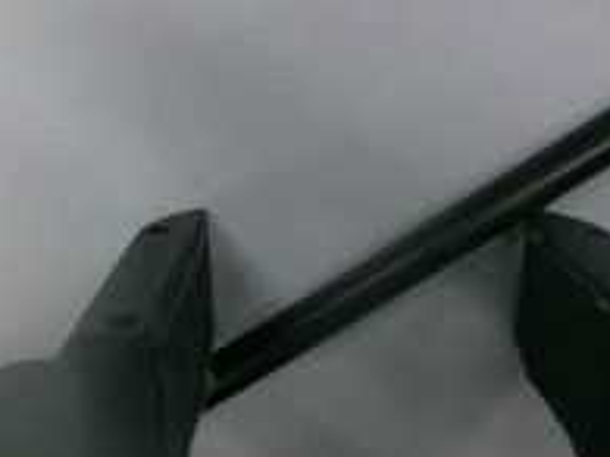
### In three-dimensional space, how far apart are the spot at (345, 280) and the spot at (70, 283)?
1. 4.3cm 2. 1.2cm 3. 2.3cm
1.

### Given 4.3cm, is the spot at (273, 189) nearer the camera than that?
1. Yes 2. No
2.

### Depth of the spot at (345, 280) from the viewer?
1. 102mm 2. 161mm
1.

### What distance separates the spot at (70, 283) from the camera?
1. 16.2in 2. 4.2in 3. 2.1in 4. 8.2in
2.

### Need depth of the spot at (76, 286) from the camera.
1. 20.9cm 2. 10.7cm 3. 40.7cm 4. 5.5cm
2.

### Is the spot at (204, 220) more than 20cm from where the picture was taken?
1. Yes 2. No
2.

